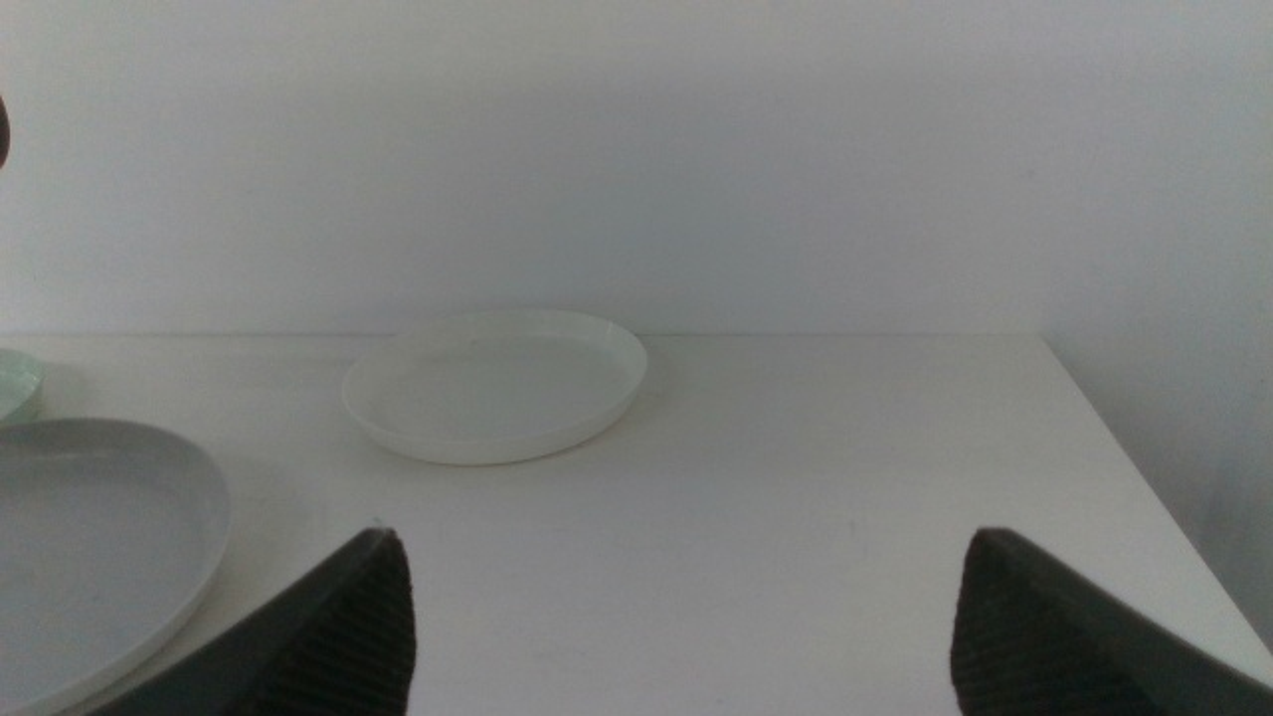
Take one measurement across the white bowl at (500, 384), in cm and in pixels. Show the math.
Physical size: about 18.3 cm
Edge pixels: (343, 398), (644, 379)
Size in the image = sqrt((644 - 343)^2 + (398 - 379)^2) = 302 px
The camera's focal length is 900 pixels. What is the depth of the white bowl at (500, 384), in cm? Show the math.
Distance from the camera = focal length * physical size / size in the image = 900 * 18.3 / 302 = 54.5 cm
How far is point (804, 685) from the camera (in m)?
0.343
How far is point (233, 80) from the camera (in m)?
0.593
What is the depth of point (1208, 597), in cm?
37.9
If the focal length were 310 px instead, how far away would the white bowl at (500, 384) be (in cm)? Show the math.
Distance from the camera = focal length * physical size / size in the image = 310 * 18.3 / 302 = 18.8 cm
